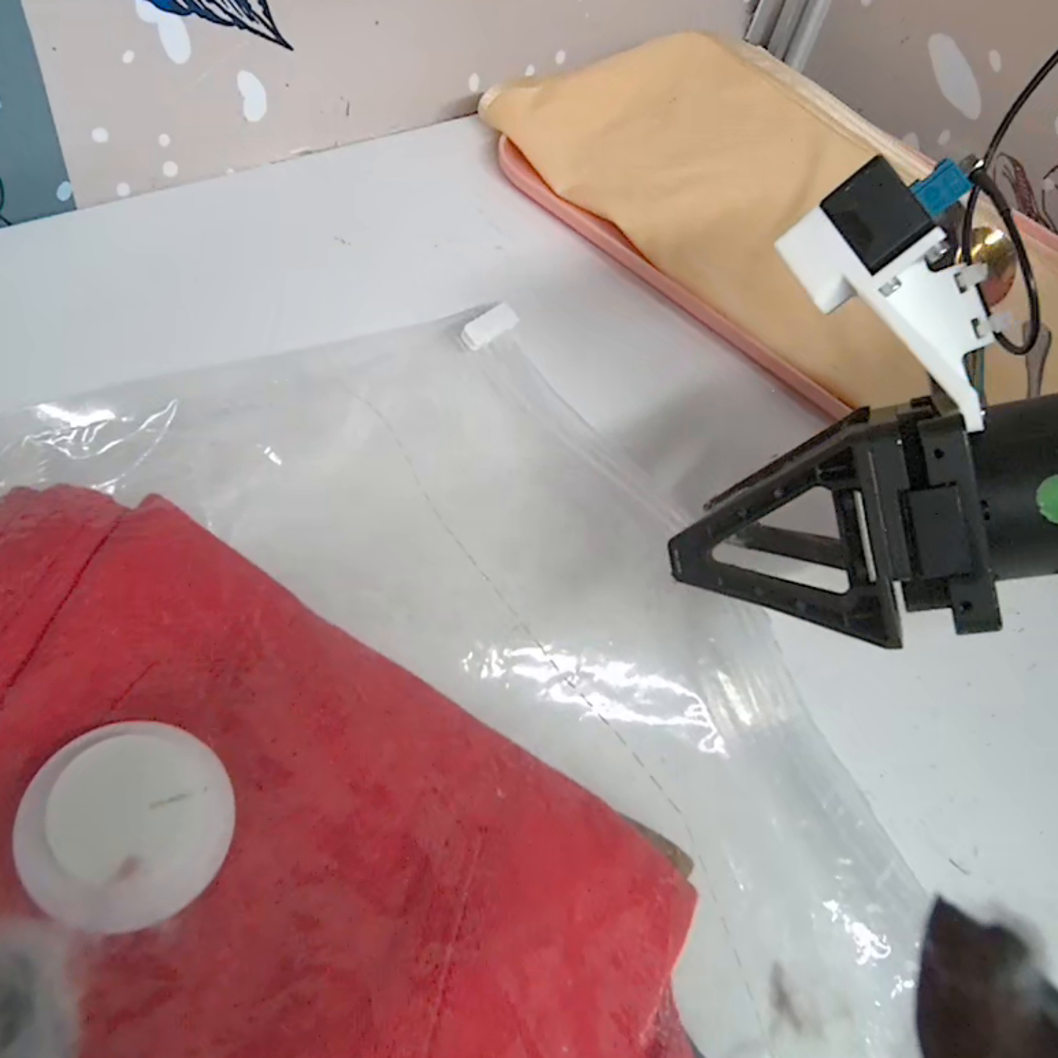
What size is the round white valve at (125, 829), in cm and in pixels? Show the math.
Actual size ≈ 5.1 cm
Edges: (60, 750), (187, 905)
Size in pixels = sqrt((187 - 60)^2 + (905 - 750)^2) = 200 px
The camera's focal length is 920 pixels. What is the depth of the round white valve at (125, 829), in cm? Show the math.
Depth = focal length * actual size / size in pixels = 920 * 5.1 / 200 = 23.5 cm
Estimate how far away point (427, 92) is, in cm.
63.5
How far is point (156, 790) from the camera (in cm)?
24.5
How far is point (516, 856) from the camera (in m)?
0.27
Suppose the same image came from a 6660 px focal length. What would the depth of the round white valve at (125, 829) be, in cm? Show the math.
Depth = focal length * actual size / size in pixels = 6660 * 5.1 / 200 = 169.8 cm
